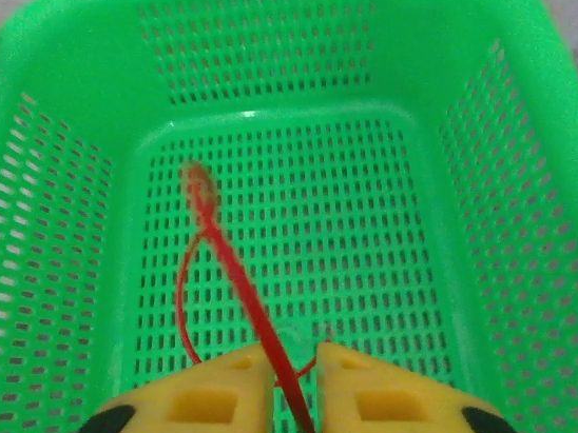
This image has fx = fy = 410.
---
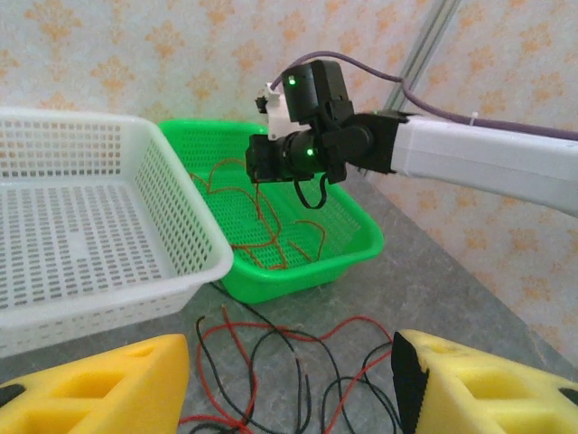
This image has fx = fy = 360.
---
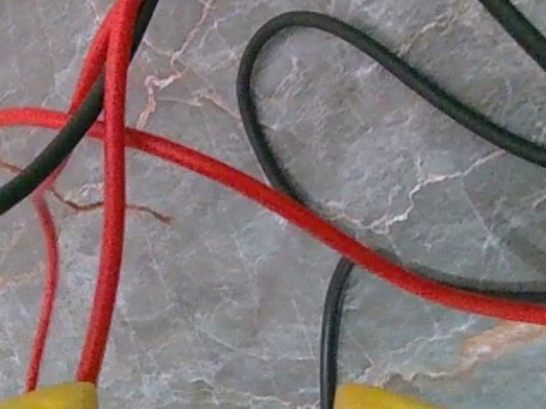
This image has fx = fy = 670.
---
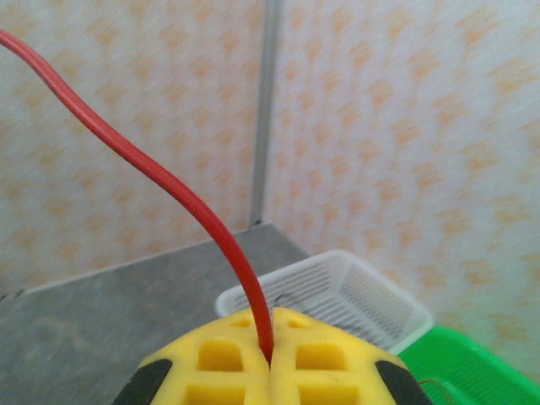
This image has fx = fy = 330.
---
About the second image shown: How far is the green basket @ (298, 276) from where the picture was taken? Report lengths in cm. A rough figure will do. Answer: Roughly 40 centimeters.
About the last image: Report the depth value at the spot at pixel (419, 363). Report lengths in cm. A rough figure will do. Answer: I'd say 60 centimeters.
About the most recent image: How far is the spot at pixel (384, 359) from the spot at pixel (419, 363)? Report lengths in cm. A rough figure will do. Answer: Around 65 centimeters.
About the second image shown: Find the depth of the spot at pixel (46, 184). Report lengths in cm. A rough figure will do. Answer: Estimated at 52 centimeters.
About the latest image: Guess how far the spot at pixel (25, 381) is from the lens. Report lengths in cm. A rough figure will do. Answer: Estimated at 55 centimeters.
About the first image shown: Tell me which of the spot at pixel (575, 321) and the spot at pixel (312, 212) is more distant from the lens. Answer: My answer is the spot at pixel (312, 212).
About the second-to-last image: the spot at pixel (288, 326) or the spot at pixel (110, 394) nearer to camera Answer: That would be the spot at pixel (288, 326).
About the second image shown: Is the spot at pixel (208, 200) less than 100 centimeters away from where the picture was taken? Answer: yes
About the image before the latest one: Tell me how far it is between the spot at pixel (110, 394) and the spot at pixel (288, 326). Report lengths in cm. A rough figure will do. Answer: Around 8 centimeters.
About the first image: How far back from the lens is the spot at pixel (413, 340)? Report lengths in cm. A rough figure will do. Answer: I'd estimate 22 centimeters.
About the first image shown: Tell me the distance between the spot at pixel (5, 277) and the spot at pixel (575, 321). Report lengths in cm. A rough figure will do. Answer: Roughly 23 centimeters in a straight line.
